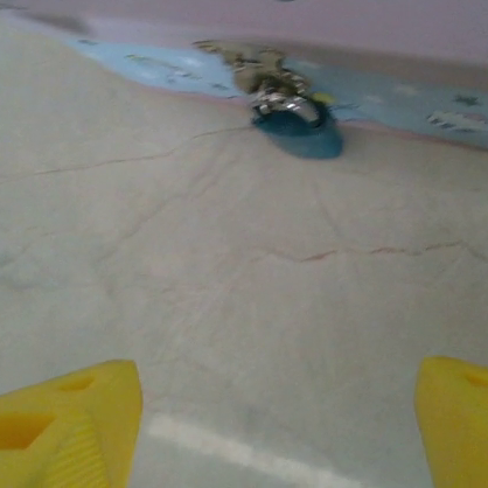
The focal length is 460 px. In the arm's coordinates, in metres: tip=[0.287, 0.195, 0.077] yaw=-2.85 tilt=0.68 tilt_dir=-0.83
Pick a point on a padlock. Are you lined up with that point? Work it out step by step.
Padlock: at (298, 137)
Going straight down, the gripper lands at: (340, 340)
Gap right in the picture ~ -0.004 m
Gap up in the picture ~ 0.063 m
Picture right, in the arm's axes = (cos(yaw), sin(yaw)) = (cos(-2.85), sin(-2.85)) = (-0.958, -0.287)
Picture up, in the arm's axes = (-sin(yaw), cos(yaw)) = (0.287, -0.958)
Move = gap right * picture right + gap up * picture up = -0.004 * (-0.958, -0.287) + 0.063 * (0.287, -0.958) = (0.022, -0.059) m
New position = tip + move = (0.287, 0.195) + (0.022, -0.059) = (0.309, 0.136) m
Length of the move = sqrt(0.022**2 + (-0.059)**2) = 0.063 m
Lined up (within 0.02 m)? 0.063 >= 0.02, so no
